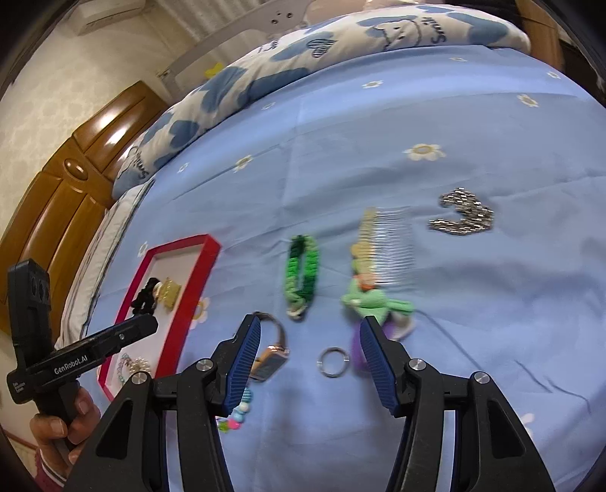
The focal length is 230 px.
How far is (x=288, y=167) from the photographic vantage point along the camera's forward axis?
0.34m

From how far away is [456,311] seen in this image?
0.14 metres

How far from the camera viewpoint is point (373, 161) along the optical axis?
0.27 metres

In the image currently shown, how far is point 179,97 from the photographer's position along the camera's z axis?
4.026ft

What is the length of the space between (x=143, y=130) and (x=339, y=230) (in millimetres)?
1598

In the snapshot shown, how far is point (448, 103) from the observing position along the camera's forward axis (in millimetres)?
269

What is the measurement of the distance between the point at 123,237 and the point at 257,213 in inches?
25.67

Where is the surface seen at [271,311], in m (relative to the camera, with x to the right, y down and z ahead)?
(-0.034, 0.049, 0.218)

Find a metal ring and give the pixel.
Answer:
(333, 361)

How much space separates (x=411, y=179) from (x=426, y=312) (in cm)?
14.8

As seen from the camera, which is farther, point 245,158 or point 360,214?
point 245,158

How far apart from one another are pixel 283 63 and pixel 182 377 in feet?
2.75

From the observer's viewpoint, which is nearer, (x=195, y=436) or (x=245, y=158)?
(x=195, y=436)

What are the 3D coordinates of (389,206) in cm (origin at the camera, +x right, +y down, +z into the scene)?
(8.3, -5.5, 22.4)

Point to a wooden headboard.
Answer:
(68, 181)

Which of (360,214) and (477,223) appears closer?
(477,223)

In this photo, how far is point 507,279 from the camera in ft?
0.43

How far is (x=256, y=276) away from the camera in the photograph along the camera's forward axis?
0.823ft

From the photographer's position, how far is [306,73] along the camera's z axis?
0.57m
